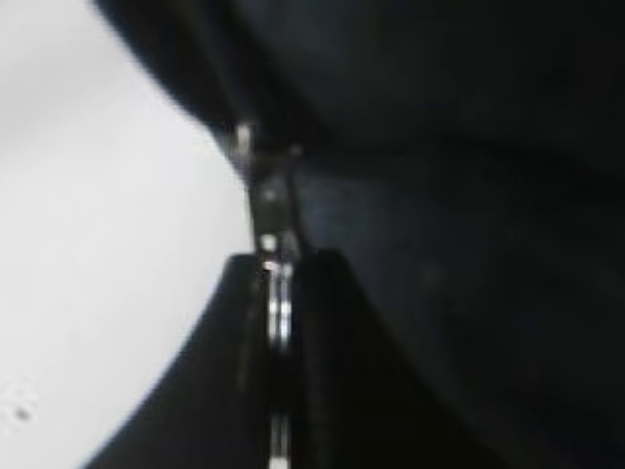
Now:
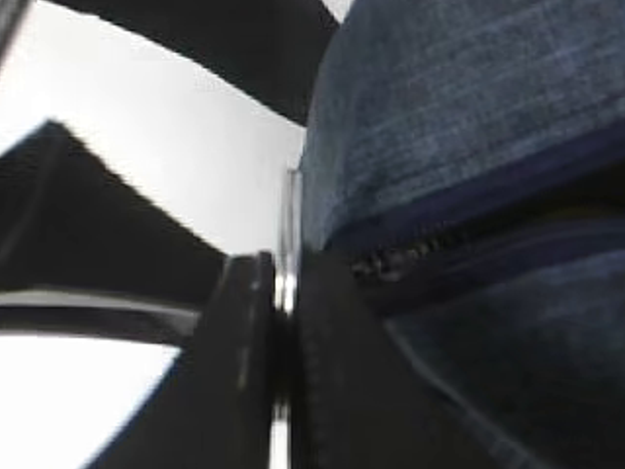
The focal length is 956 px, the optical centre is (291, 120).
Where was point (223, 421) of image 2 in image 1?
on the gripper
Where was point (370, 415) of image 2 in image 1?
on the gripper
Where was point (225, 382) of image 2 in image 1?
on the gripper
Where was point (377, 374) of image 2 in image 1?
on the gripper
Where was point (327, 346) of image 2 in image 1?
on the gripper
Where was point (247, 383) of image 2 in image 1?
on the gripper
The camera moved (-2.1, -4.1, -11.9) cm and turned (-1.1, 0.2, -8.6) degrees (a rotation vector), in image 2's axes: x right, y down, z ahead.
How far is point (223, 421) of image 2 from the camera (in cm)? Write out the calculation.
Same point in image 1: it moves with the camera, so can't triangulate
Estimated depth ~ 8.1 cm
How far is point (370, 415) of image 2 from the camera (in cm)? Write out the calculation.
Same point in image 1: it moves with the camera, so can't triangulate
Estimated depth ~ 8.2 cm
